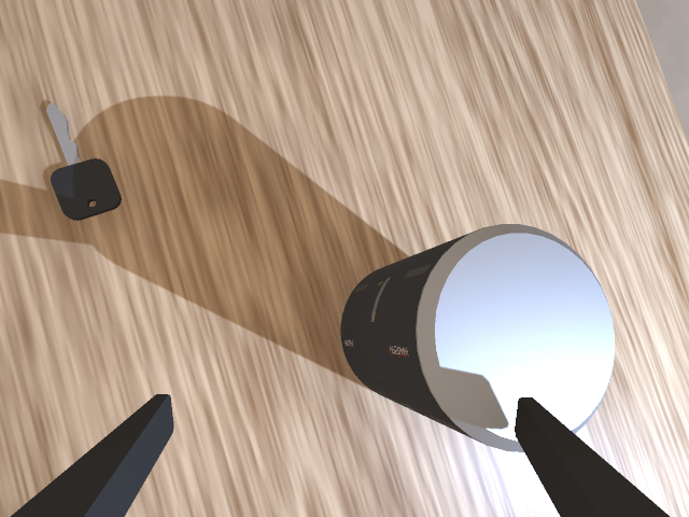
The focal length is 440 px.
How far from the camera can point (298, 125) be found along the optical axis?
250 millimetres

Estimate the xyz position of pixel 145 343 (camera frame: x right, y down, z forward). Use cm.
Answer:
(-9.6, 4.1, 21.4)

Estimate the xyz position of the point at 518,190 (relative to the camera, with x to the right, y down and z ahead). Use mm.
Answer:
(110, -43, 279)

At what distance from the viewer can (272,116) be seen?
0.247m

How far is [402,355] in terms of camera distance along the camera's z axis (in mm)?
150

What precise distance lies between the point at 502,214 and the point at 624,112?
13.0 centimetres

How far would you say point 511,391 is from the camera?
13.7cm

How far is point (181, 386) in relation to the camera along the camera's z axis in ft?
0.706

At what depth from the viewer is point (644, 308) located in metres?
0.289

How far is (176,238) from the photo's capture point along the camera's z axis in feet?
0.737

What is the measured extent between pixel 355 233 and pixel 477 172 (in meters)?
0.089

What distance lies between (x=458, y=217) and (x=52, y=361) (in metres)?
0.225

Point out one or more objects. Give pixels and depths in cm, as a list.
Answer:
- key (81, 177): 21.5 cm
- can (484, 332): 13.8 cm

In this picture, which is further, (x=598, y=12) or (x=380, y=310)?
(x=598, y=12)

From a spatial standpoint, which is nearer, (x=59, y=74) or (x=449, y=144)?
(x=59, y=74)

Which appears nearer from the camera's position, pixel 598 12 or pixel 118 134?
pixel 118 134

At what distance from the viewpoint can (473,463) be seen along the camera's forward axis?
245mm

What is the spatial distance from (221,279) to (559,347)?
0.158 metres
